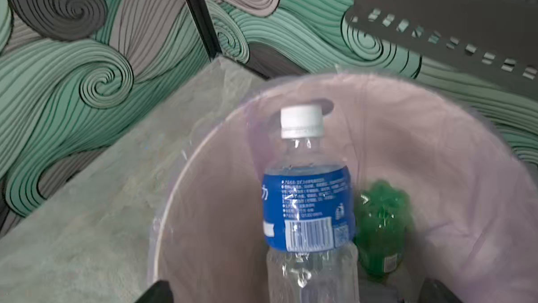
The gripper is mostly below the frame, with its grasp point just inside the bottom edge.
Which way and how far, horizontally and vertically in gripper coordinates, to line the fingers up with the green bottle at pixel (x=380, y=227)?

Right 101 mm / down 165 mm.

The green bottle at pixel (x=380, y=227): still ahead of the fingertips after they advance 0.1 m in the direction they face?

Yes.

